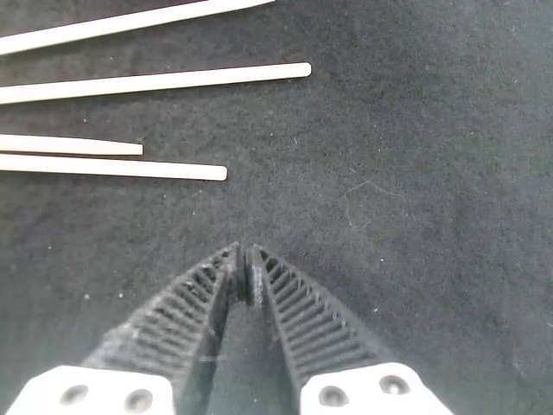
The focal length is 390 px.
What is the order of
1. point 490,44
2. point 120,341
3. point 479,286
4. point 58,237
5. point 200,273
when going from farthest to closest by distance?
point 490,44, point 479,286, point 58,237, point 200,273, point 120,341

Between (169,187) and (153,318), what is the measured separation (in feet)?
0.237

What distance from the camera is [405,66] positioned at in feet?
0.633

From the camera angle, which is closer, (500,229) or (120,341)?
(120,341)

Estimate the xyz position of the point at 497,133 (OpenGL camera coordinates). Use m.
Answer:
(0.110, 0.033, -0.193)

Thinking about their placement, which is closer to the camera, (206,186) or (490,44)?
(206,186)

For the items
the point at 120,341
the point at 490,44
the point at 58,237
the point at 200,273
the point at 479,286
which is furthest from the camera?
the point at 490,44

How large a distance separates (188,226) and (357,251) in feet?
0.233

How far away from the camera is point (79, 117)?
0.159 metres

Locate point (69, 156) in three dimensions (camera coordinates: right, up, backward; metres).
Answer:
(-0.080, 0.018, -0.155)

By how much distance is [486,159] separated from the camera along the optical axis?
188 mm

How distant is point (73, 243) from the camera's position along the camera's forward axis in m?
0.148

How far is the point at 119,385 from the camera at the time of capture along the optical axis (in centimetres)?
7.4

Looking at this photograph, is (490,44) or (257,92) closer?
(257,92)

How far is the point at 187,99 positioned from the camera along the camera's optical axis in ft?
0.553

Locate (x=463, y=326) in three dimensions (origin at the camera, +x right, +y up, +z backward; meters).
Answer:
(0.081, -0.053, -0.167)

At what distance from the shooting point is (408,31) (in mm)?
198

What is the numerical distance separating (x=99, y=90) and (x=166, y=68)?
0.095 feet

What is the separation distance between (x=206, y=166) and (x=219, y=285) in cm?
6.6

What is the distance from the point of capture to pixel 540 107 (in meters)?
0.201

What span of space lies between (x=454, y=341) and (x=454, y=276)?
27mm

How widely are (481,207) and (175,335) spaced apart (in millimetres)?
152

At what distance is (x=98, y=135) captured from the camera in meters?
0.158
